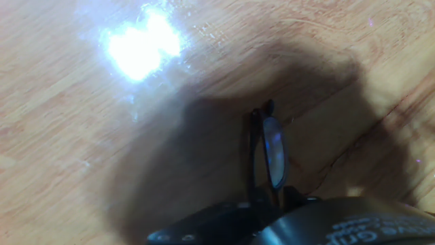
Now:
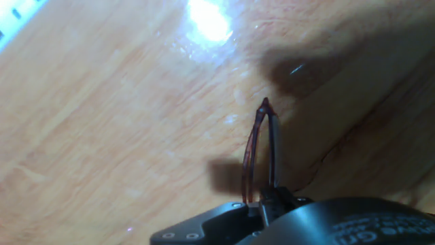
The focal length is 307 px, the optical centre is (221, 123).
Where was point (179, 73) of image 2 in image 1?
[205, 58]
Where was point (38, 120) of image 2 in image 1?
[24, 90]
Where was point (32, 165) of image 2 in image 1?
[3, 145]
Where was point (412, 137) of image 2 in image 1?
[410, 150]
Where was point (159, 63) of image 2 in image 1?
[185, 44]
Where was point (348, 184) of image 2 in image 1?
[351, 191]
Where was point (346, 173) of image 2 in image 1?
[351, 180]
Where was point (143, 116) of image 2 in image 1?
[157, 100]
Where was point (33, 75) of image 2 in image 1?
[31, 34]
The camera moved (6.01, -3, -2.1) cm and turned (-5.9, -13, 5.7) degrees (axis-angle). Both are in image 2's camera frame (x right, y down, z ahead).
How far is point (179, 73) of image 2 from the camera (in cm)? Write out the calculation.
Match in image 1: (205, 58)
Lens distortion: small
With the camera's turn undone = (205, 58) rotated by (5.9, 13, -5.7) degrees = (267, 22)
Parallax in x = 267 - 179 = 88 px
Pixels from centre = 267 - 221 = 46 px
Depth = (focal length · move right - pixels from centre · move ahead) / parallax = (307 · 6.01 - 46 · (-2.1)) / 88 = (1845.07 - (-96.6)) / 88 = 1941.67 / 88 = 22.1 cm
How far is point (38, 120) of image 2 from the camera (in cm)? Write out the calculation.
Match in image 1: (24, 90)
Lens distortion: small
With the camera's turn undone = (24, 90) rotated by (5.9, 13, -5.7) degrees = (106, 78)
Parallax in x = 106 - 38 = 68 px
Pixels from centre = 106 - 221 = -115 px
Depth = (focal length · move right - pixels from centre · move ahead) / parallax = (307 · 6.01 - (-115) · (-2.1)) / 68 = (1845.07 - 241.5) / 68 = 1603.57 / 68 = 23.6 cm
